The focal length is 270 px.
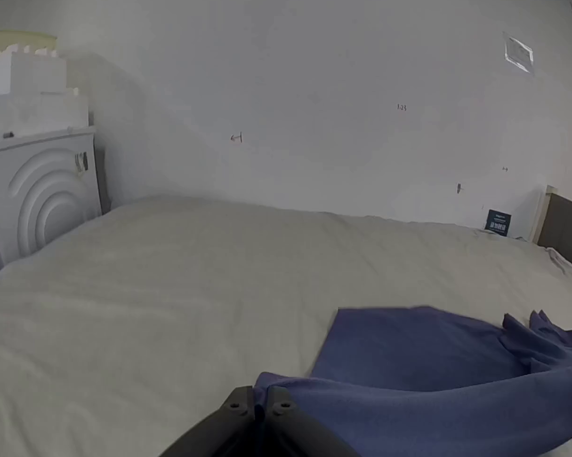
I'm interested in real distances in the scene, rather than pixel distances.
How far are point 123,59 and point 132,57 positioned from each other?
0.044m

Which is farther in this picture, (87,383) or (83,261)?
(83,261)

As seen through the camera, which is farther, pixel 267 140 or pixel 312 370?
pixel 267 140

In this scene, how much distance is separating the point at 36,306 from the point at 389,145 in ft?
3.951

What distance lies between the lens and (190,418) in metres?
0.210

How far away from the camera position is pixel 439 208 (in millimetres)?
1104

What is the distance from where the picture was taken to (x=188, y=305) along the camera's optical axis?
384mm

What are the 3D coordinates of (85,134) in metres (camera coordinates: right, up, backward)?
(-0.770, 0.413, -0.827)

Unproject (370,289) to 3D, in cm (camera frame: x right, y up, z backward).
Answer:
(16.4, -11.3, -48.9)

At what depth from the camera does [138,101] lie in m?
0.958

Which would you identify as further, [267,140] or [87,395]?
[267,140]

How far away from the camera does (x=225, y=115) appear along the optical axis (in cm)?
99.6

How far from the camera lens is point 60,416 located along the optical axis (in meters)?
0.163

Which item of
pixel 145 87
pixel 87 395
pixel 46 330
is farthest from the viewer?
pixel 145 87

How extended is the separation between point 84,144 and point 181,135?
1.309 ft

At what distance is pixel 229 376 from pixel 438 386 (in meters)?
0.263

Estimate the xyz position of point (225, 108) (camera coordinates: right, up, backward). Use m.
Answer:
(-0.225, 0.483, -0.985)

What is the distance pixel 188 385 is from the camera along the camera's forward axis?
250 mm

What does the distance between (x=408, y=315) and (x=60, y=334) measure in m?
0.550

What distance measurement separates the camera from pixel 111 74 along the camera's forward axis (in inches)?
35.63

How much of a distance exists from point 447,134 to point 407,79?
28.7cm

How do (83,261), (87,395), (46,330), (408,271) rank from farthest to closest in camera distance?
(408,271), (83,261), (46,330), (87,395)

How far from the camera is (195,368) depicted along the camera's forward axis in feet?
0.900
